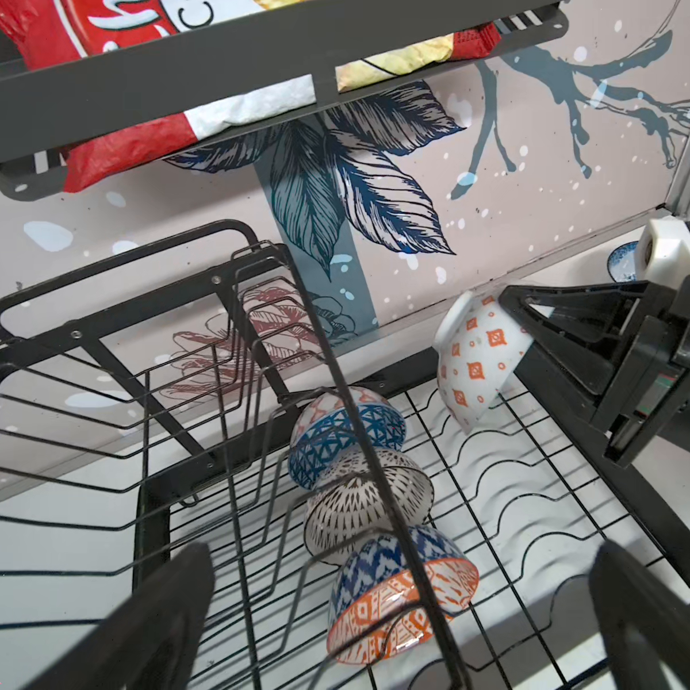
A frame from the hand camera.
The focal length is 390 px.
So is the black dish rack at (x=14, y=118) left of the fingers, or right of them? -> That's left.
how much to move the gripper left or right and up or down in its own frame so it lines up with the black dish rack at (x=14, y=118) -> Go 18.8 cm left and 9.2 cm up.
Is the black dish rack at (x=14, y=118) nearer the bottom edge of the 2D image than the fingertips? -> No.
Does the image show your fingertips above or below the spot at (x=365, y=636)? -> In the image, the fingertips are above the spot at (x=365, y=636).
